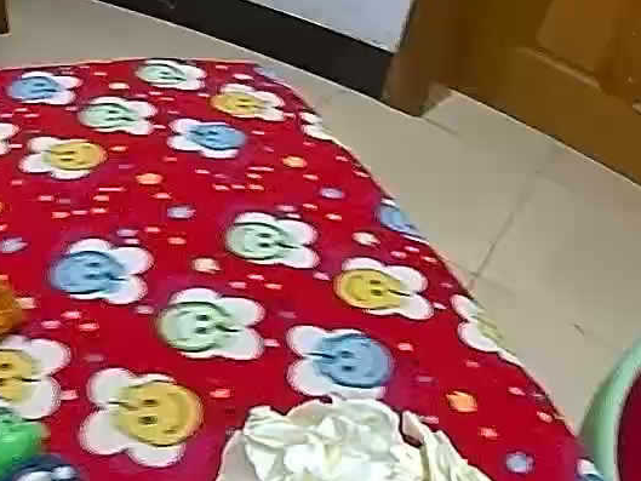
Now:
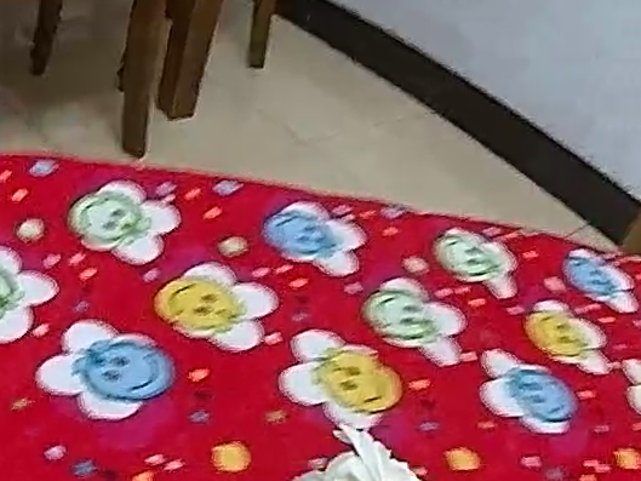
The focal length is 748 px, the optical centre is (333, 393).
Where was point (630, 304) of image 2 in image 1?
[68, 97]
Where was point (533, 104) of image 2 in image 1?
out of view
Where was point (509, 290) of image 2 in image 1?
out of view
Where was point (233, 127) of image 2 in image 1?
out of view
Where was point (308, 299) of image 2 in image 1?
out of view
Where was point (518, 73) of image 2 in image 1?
out of view
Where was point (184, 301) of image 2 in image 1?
out of view
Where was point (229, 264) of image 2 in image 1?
out of view
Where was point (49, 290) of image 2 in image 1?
out of view
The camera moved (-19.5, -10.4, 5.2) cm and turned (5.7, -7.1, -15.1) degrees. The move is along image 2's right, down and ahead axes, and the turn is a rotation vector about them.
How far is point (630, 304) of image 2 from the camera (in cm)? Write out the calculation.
Same point in image 1: (68, 97)
Lens distortion: too large to triangulate
Depth by eye ≈ 33.4 cm
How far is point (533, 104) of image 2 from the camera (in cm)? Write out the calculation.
Same point in image 1: out of view, so can't triangulate
Depth by eye ≈ 164.7 cm
